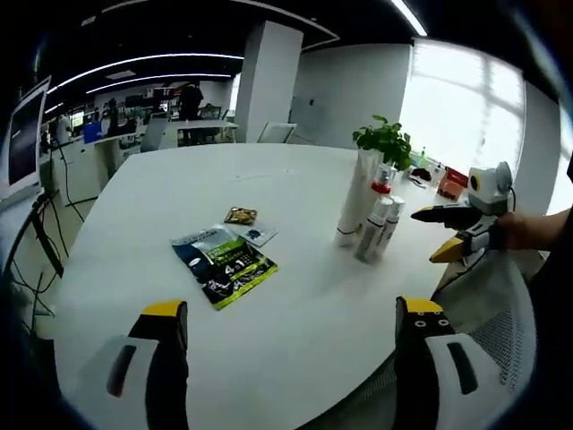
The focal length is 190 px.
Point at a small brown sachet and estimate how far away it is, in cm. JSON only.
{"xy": [240, 215], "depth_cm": 40.4}
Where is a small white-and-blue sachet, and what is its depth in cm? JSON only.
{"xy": [260, 235], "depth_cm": 35.6}
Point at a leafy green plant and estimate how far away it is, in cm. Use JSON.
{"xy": [386, 141], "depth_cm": 87.6}
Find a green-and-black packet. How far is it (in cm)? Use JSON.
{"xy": [224, 266], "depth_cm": 27.1}
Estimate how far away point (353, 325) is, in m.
0.214
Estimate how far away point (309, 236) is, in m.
0.377
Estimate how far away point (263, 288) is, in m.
0.253
